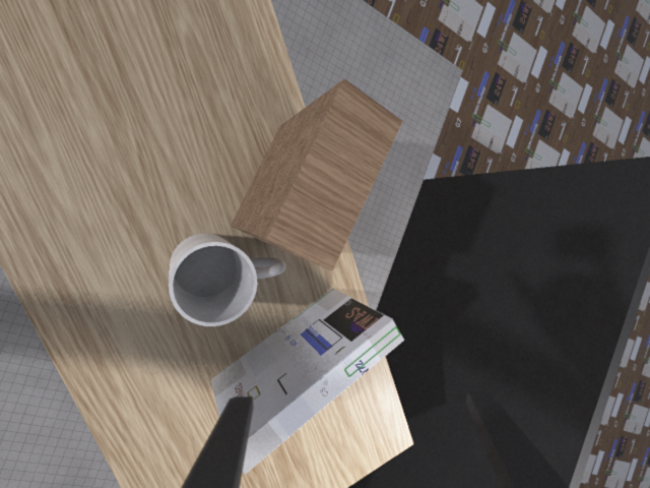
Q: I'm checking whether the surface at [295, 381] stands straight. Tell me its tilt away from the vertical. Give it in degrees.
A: Approx. 0 degrees.
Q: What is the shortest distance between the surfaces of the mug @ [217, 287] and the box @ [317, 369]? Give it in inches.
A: Approx. 3 inches.
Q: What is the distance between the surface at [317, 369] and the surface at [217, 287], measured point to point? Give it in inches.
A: Approx. 6 inches.
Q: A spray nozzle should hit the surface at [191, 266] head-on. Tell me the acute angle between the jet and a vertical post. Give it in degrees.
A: Approx. 0 degrees.
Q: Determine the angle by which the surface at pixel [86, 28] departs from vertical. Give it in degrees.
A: Approx. 90 degrees.
